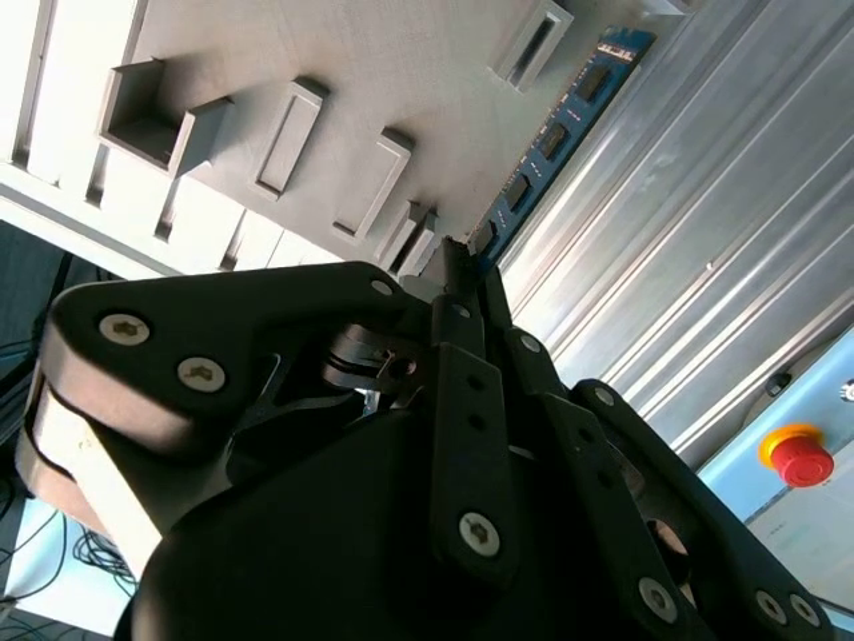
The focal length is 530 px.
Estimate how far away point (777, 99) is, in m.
0.25
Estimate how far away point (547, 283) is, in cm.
30.5
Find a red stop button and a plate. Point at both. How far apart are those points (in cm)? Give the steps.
Red stop button: at (801, 453), depth ≈ 29.6 cm
Plate: at (266, 54), depth ≈ 24.4 cm
Offset in the image plane ≈ 34.9 cm
Depth offset = 29.6 - 24.4 = 5.2 cm
Straight-line distance = √(offset in the image plane² + depth offset²) = √(34.9² + 5.2²) = 35.3 cm
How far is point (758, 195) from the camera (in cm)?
27.4
